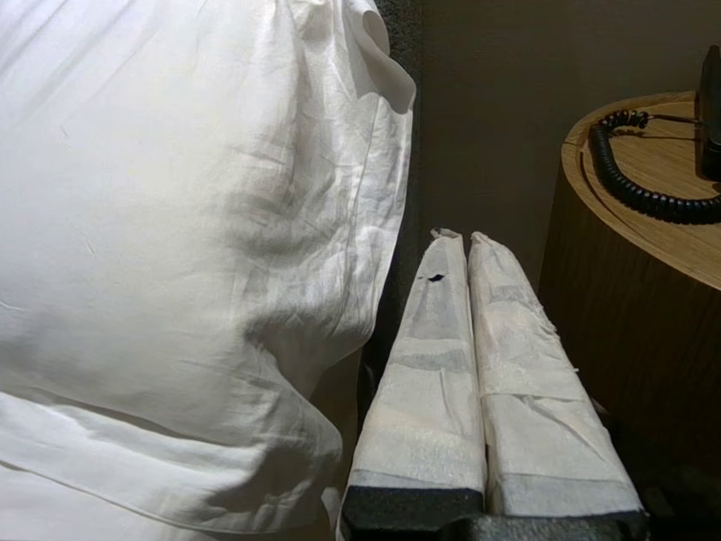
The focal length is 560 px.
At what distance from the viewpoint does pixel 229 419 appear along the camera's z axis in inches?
10.81

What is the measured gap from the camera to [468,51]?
2.230ft

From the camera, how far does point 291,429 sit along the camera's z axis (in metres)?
0.298

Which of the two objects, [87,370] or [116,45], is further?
[116,45]

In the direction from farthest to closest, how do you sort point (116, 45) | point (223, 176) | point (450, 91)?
point (450, 91) → point (116, 45) → point (223, 176)

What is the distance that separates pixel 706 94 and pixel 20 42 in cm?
53.5

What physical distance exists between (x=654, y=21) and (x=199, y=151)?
22.32 inches

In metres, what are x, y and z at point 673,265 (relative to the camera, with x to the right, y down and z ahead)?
(0.196, -0.003, 0.329)

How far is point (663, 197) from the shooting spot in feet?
1.238

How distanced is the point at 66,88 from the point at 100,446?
8.49 inches

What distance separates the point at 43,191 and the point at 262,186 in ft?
0.358

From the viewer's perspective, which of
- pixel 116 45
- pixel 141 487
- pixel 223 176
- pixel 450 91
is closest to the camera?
pixel 141 487

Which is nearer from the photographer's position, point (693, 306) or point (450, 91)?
point (693, 306)

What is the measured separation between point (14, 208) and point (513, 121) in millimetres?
594

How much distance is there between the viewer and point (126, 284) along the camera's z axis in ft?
0.909

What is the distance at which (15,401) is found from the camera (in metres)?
0.285

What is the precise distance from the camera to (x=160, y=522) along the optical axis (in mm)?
258

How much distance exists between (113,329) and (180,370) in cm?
3.6

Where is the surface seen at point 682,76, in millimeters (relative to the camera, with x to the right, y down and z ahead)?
(395, -238, 648)

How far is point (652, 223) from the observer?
37.5 centimetres

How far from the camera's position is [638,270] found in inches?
13.91

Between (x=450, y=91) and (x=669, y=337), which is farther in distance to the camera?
(x=450, y=91)

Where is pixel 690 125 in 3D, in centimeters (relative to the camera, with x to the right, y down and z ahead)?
(31.6, -14.0, 50.5)
